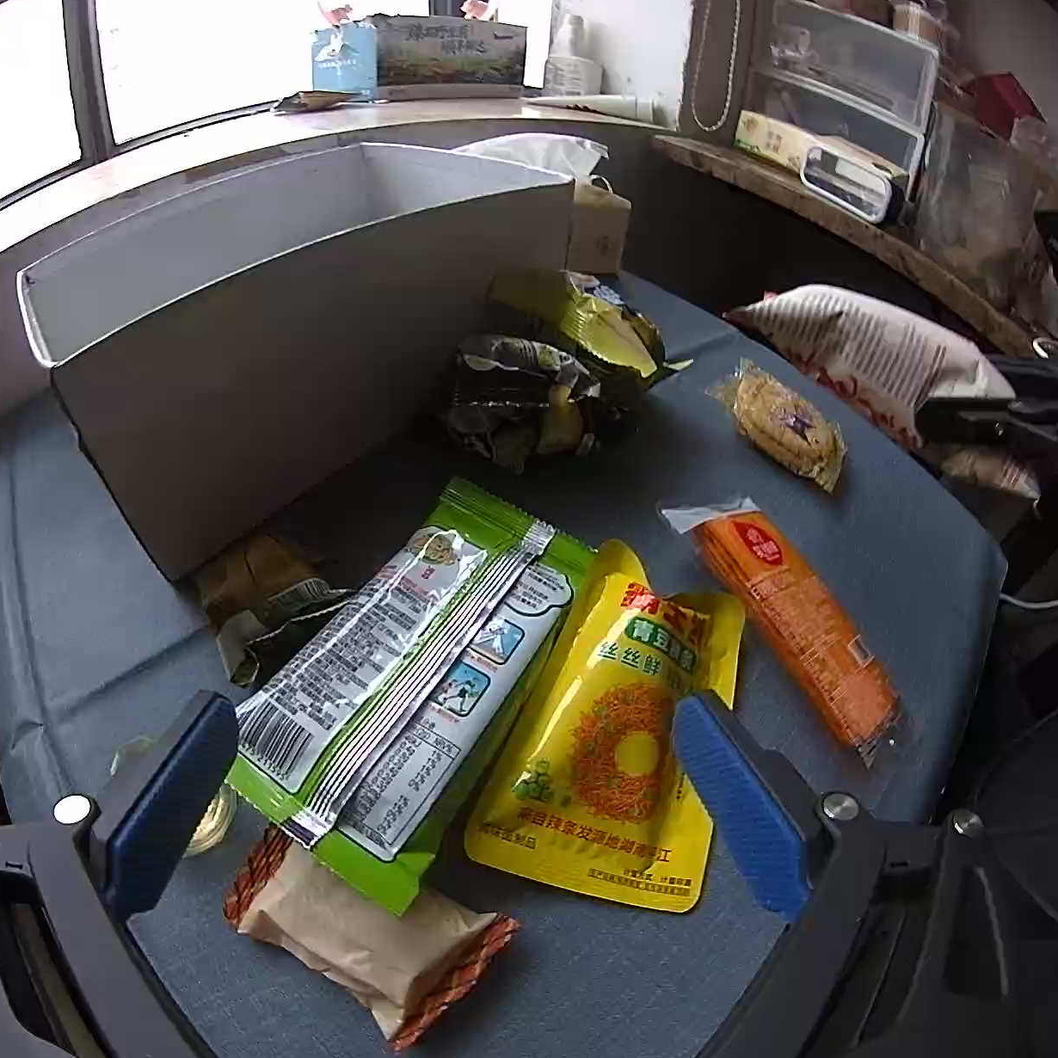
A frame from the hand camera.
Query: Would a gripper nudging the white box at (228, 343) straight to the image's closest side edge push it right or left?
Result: Left
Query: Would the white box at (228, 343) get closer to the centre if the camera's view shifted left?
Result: Yes
